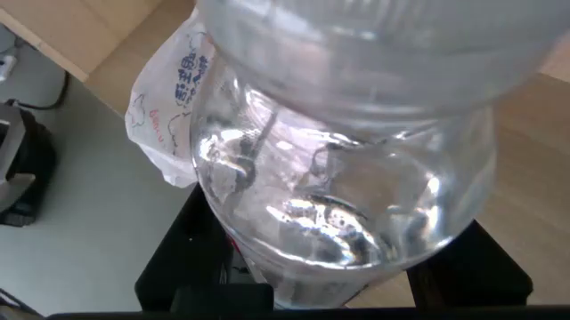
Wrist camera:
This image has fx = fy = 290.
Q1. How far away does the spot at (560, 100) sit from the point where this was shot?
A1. It's roughly 43.9 cm from the lens.

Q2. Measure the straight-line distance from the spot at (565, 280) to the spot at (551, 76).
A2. About 29.9 cm apart.

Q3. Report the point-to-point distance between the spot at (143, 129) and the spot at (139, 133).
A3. I'd say 1.0 cm.

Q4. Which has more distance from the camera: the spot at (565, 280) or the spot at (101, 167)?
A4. The spot at (101, 167) is the farther one.

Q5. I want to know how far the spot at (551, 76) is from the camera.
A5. Close to 44.3 cm.

